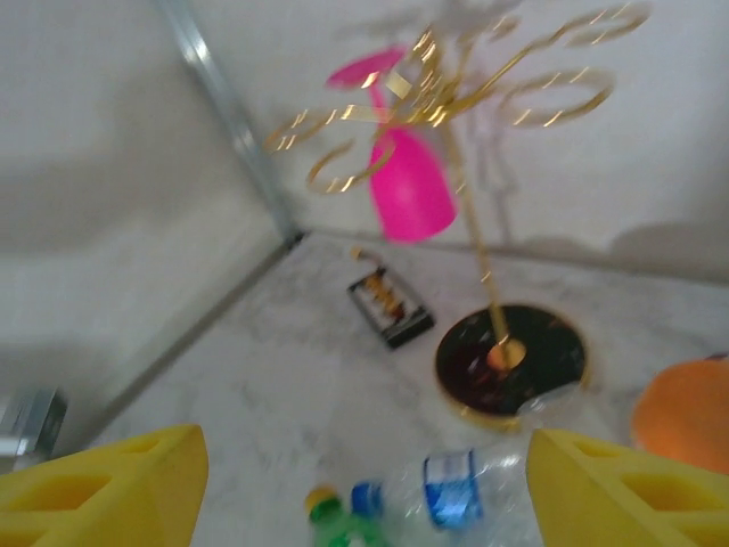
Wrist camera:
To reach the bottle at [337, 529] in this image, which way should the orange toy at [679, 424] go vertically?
down
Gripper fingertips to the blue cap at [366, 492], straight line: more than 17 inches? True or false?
false
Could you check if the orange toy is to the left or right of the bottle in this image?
right
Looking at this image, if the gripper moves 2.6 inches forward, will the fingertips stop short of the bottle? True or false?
true
